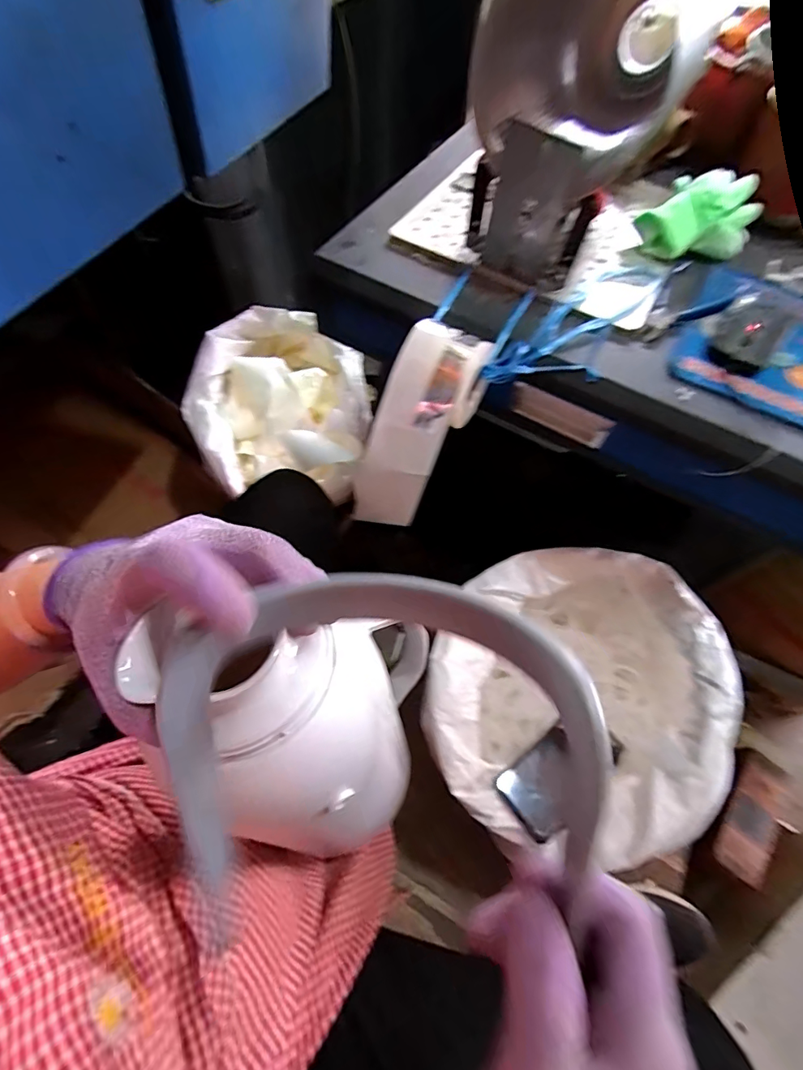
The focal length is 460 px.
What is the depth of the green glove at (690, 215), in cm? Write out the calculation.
Edge pixels: (636, 215), (761, 215)
True size ≈ 14.2 cm
Apparent size = 761 - 636 = 125 px
Depth = focal length * true size / apparent size = 460 * 14.2 / 125 = 52.3 cm
